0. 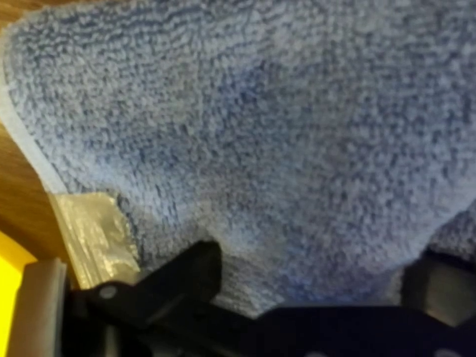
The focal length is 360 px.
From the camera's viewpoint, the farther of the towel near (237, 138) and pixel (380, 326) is the towel near (237, 138).
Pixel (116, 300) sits 0.09 m from the camera.
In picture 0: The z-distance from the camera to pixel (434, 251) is 0.13 m.
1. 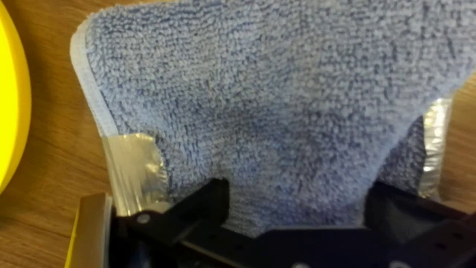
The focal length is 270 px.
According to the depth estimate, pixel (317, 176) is 0.11 m from the camera.
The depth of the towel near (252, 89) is 0.11 m.
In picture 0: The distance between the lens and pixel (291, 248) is 0.13 m.
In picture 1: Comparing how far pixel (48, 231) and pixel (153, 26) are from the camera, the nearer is pixel (153, 26).
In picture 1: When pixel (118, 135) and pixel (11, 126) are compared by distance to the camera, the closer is pixel (118, 135).
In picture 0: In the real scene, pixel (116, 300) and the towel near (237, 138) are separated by 0.06 m, point to point.
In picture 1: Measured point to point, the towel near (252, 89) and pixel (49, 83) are 0.12 m apart.
